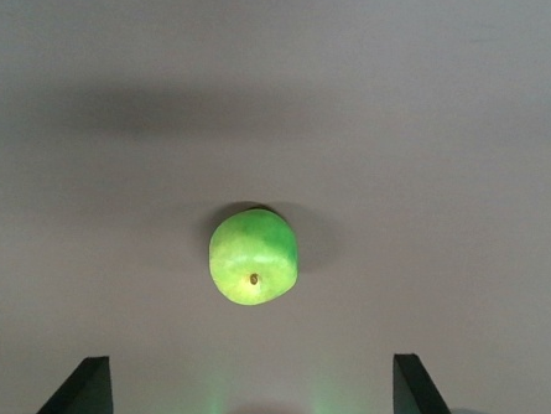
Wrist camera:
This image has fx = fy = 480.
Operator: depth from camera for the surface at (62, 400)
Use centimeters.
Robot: About 12.4cm.
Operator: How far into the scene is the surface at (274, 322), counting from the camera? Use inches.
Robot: About 20.8in.
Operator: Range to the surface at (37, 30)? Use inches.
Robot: About 14.1in.
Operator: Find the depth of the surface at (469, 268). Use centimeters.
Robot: About 47.7cm.
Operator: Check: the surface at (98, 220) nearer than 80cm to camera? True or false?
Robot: True.
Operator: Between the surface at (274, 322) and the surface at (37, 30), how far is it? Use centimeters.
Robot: About 35.8cm.
